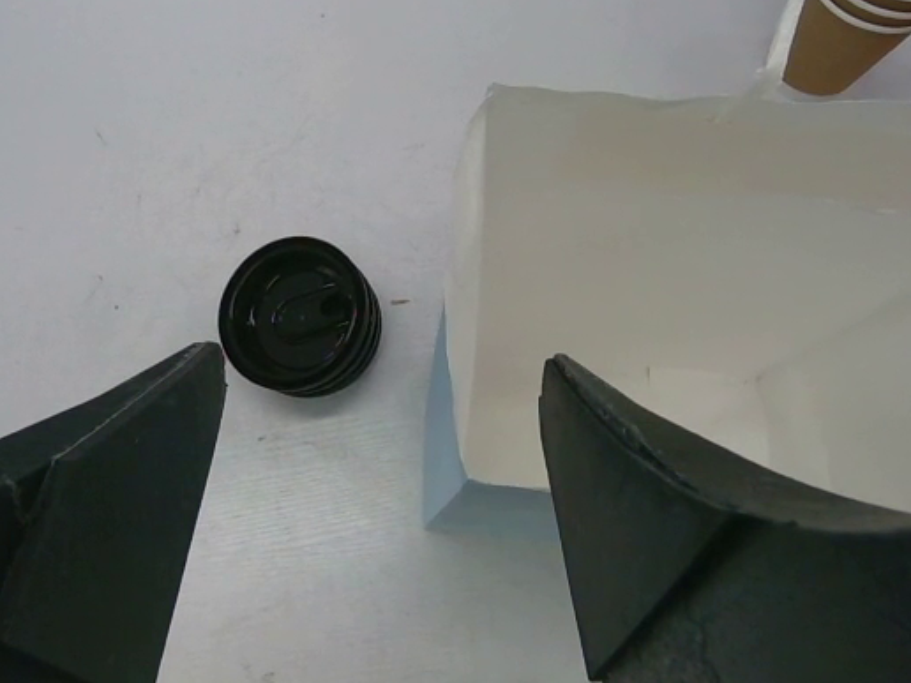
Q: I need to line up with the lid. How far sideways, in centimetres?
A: left 5.9
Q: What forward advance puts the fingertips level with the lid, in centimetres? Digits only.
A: 16.5
